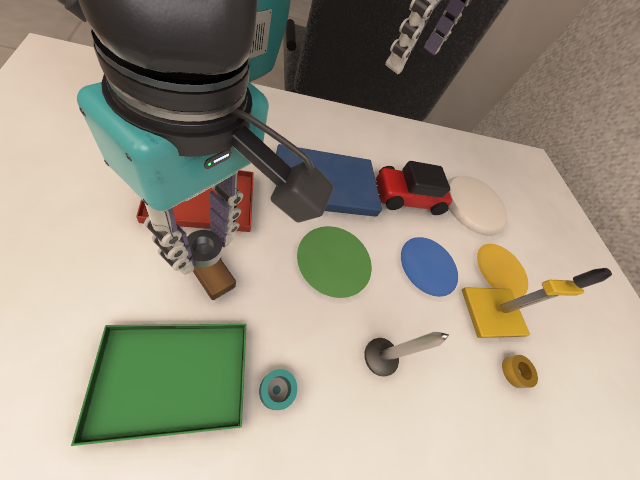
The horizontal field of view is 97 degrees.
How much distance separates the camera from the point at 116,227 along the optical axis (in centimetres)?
36.7

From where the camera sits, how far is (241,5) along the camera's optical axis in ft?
0.337

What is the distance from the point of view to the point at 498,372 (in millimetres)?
423

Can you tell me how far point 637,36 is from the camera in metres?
0.710

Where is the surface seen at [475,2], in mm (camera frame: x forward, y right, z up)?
(756, 412, 629)

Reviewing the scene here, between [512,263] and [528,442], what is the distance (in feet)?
0.958

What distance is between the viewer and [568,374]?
458 mm

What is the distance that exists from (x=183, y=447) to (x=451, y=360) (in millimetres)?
350

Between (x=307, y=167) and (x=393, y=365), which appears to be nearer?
(x=307, y=167)

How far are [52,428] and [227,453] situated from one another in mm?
160

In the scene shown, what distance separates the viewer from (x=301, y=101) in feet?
2.000

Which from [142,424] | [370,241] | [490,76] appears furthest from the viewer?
[490,76]

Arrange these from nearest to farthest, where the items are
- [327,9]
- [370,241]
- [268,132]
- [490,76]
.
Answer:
1. [268,132]
2. [370,241]
3. [327,9]
4. [490,76]

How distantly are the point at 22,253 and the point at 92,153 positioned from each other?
0.164 meters

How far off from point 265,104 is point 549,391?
557 mm

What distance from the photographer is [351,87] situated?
3.073 ft

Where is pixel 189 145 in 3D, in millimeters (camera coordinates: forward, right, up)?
(136, -62, 45)

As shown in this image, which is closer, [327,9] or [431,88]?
[327,9]

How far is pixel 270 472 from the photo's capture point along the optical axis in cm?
29.0

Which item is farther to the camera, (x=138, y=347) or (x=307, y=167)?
(x=138, y=347)

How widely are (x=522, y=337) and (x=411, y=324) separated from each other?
206 millimetres

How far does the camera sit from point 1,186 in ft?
1.153

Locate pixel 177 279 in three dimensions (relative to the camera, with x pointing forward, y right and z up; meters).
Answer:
(0.357, -0.178, -0.049)
